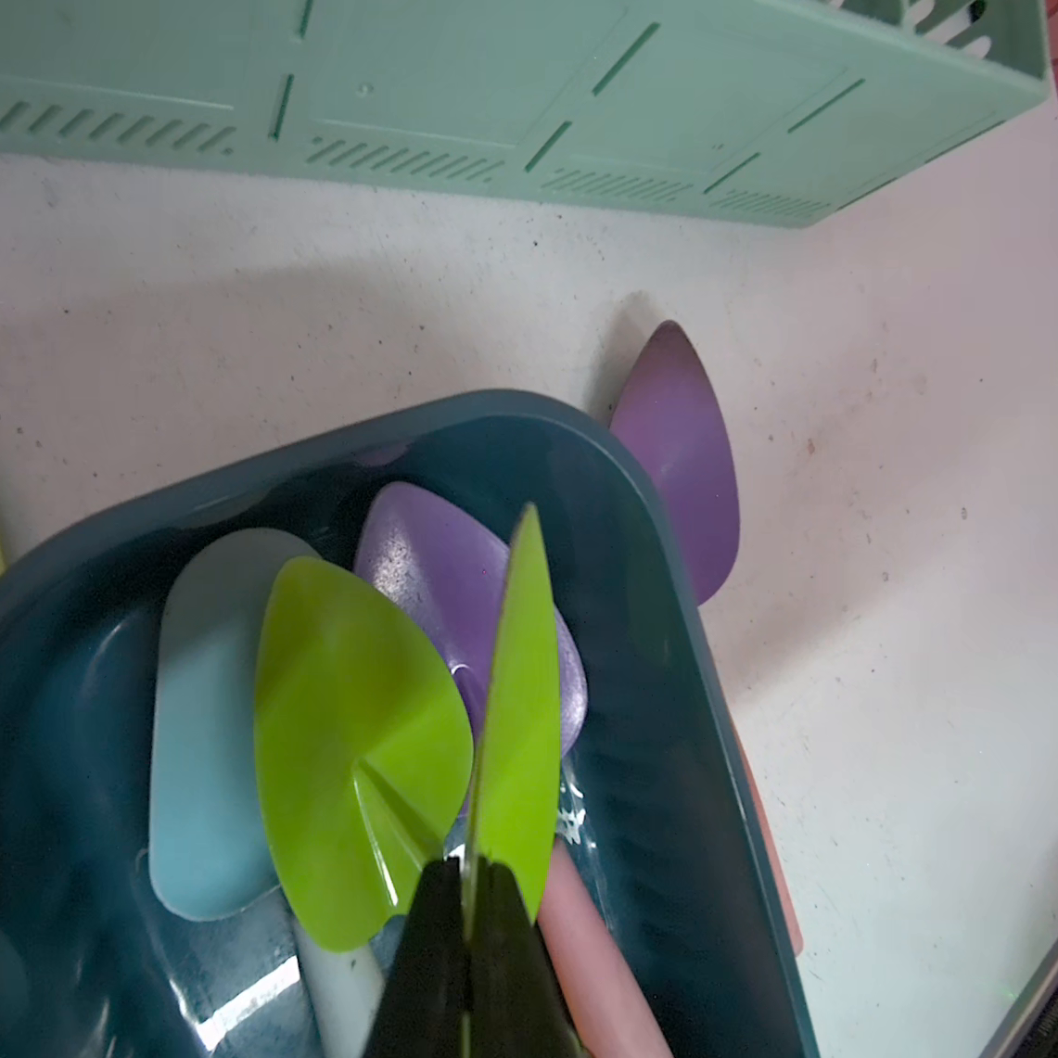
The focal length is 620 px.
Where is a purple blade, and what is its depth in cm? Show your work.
Position in the image: (669, 423)
Edges: (638, 359), (736, 553)
Size in the image = √((736 - 638)² + (553 - 359)²) = 217 px
Actual size ≈ 8.6 cm
Distance from the camera = focal length · actual size / size in the image = 620 · 8.6 / 217 = 24.6 cm
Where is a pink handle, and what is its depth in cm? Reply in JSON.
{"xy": [619, 1033], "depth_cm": 19.3}
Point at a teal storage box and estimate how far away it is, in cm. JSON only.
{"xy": [737, 109], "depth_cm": 18.5}
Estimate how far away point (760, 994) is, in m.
0.188
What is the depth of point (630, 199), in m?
0.230
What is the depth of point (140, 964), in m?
0.156
